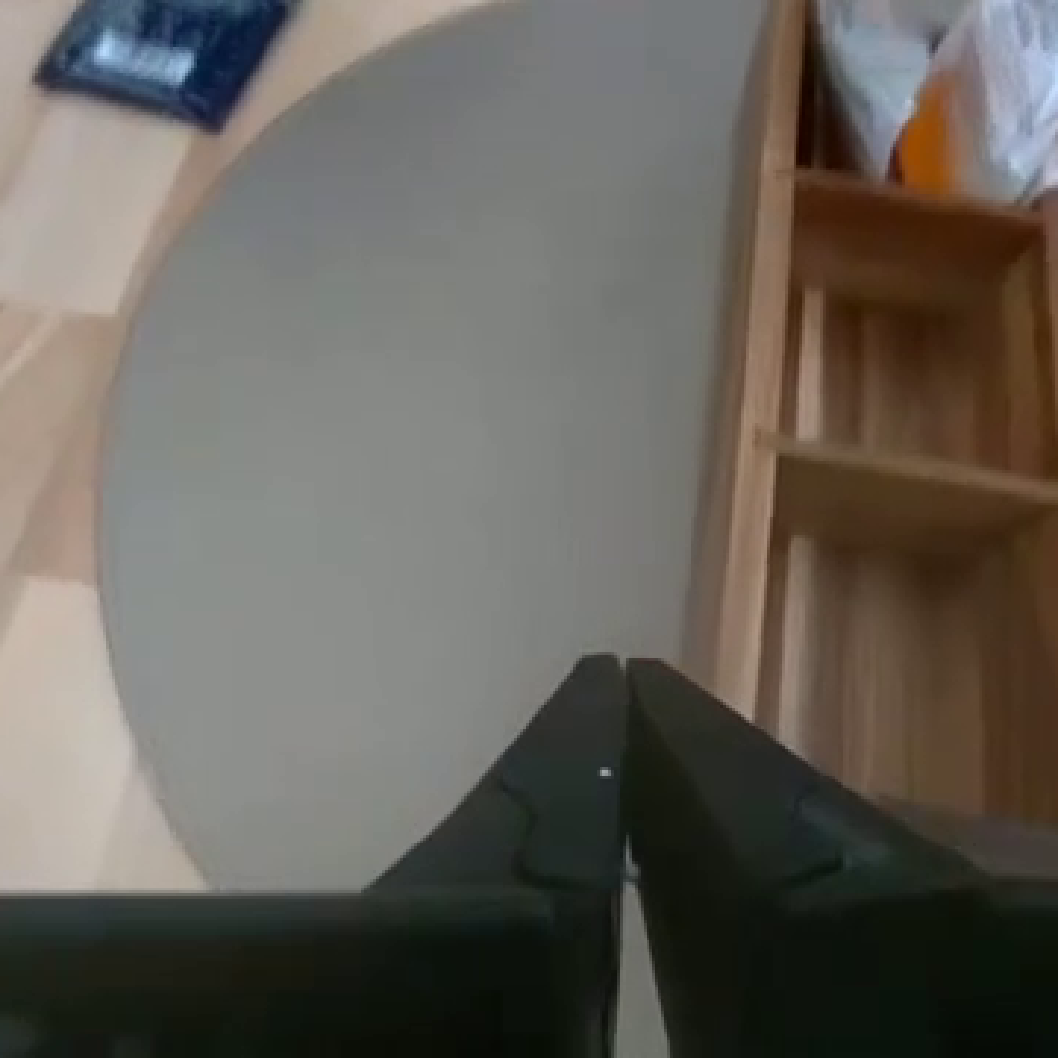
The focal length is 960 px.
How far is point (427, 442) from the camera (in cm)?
25.8
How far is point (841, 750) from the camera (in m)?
0.221
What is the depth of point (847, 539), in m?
0.235
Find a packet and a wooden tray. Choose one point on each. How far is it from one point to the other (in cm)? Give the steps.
Packet: pixel (168, 57), depth ≈ 30.6 cm
Wooden tray: pixel (897, 583), depth ≈ 23.8 cm
Difference across the image ≈ 26.8 cm
Depth difference = 30.6 - 23.8 = 6.8 cm
Distance = sqrt(difference across the image^2 + depth difference^2) = sqrt(26.8^2 + 6.8^2) = 27.6 cm
